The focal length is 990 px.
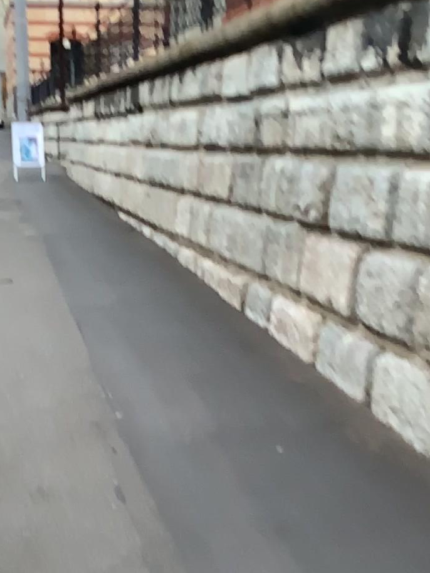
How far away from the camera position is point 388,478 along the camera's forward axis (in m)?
4.39

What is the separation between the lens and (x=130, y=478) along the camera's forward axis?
4330 millimetres

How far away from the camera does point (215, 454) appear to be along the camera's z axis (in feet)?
15.2

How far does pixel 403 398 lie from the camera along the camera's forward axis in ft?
16.4

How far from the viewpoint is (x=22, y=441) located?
15.7 feet

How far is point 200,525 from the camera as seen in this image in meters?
3.84
